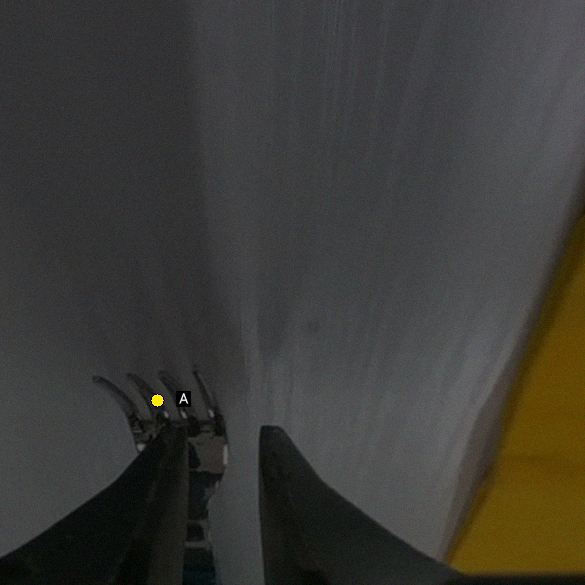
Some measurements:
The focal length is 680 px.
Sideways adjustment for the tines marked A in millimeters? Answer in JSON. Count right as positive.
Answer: {"right_mm": -16}
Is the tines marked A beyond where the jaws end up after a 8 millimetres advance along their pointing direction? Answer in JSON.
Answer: {"value": true}
